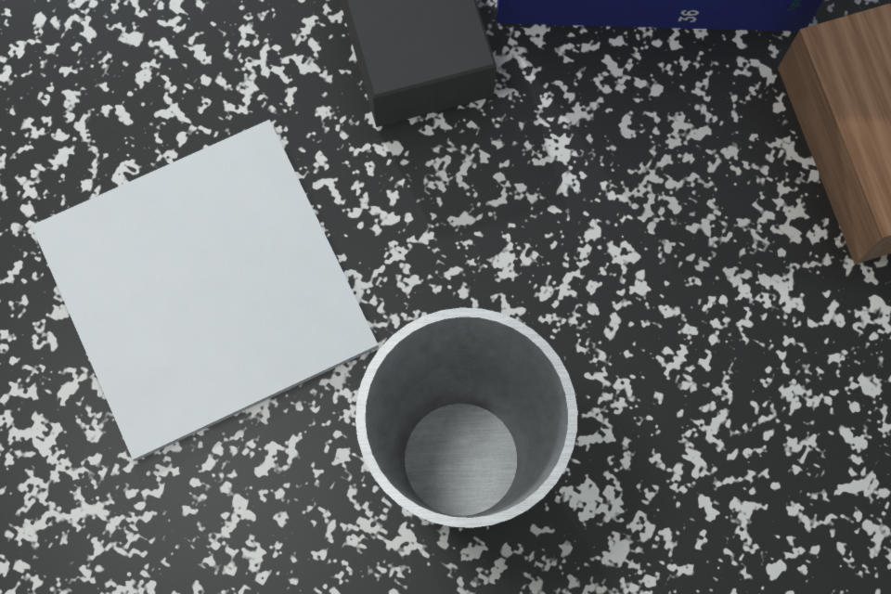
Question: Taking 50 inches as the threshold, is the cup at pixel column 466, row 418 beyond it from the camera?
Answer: No

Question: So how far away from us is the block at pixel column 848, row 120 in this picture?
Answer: About 21.9 inches

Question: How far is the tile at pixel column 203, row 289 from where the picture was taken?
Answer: About 22.6 inches

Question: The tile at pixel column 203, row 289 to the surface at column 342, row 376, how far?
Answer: About 2.5 inches

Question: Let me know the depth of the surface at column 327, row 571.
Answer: About 21.7 inches

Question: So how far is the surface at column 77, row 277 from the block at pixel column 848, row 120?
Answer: About 11.9 inches

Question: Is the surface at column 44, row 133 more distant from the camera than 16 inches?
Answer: Yes

